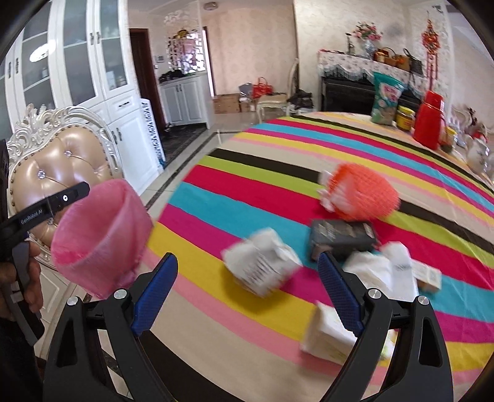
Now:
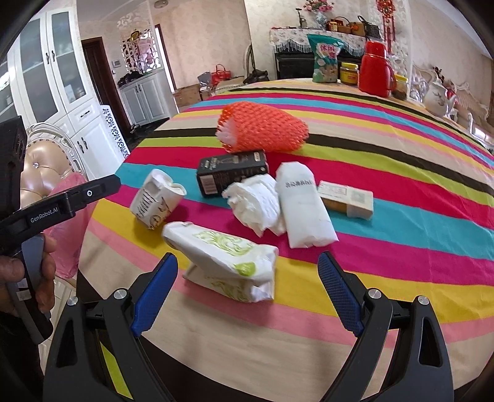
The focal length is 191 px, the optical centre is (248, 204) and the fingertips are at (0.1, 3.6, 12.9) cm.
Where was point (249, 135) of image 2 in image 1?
[365, 207]
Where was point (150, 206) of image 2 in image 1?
[267, 276]
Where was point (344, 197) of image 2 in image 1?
[424, 276]
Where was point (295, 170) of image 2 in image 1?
[401, 252]
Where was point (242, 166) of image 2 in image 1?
[359, 241]
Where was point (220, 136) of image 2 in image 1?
[334, 199]
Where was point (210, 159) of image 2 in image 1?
[324, 223]
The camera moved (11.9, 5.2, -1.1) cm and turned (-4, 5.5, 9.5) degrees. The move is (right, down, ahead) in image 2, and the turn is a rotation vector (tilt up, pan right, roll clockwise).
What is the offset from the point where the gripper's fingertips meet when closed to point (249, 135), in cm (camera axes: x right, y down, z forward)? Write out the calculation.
Same point in image 1: (365, 207)
Lens distortion: too large to triangulate
Depth by eye ~ 22.4 cm
Right of the camera ~ 0.1 cm
Down from the camera ~ -8.4 cm
From the fingertips = (right, down, depth) - fingertips = (0.1, -8.4, 22.4) - (0.1, 3.6, 12.9) = (0.0, -12.0, 9.5) cm
Between the fingers? no
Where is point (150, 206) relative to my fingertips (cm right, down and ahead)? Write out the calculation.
Same point in image 1: (267, 276)
Lens distortion: too large to triangulate
Depth by eye ~ 19.0 cm
Right of the camera ~ -10.8 cm
Down from the camera ~ 0.2 cm
From the fingertips = (right, down, depth) - fingertips = (-10.8, 0.2, 19.0) - (0.1, 3.6, 12.9) = (-10.9, -3.4, 6.1) cm
Between the fingers? no
